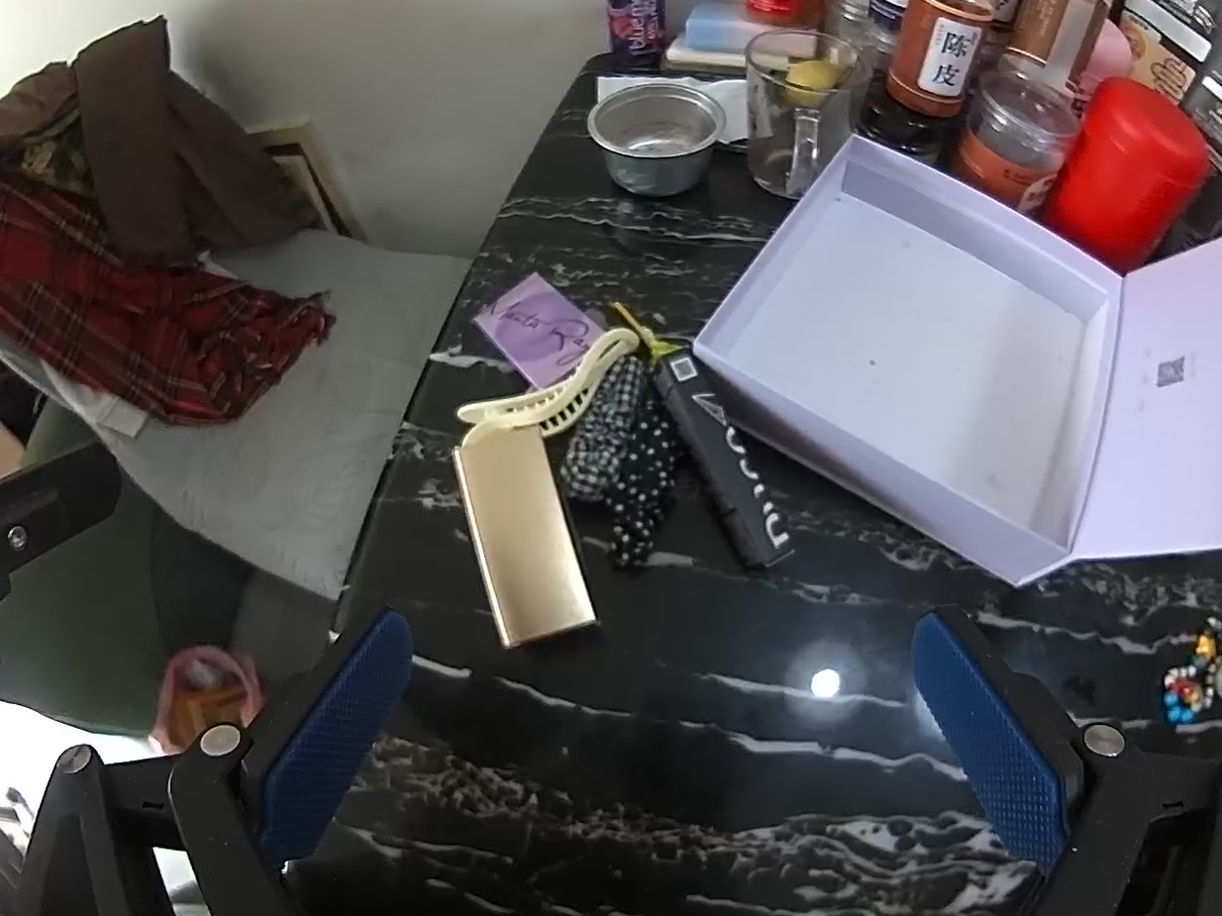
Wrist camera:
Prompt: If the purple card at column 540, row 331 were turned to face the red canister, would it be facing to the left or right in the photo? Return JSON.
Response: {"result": "right"}

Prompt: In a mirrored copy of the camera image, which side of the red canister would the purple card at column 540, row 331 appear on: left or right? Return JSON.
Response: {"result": "right"}

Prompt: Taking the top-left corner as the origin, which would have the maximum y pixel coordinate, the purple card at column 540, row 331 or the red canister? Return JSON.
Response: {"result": "the purple card"}

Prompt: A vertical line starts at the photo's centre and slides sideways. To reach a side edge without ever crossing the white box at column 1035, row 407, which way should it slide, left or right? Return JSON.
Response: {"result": "left"}

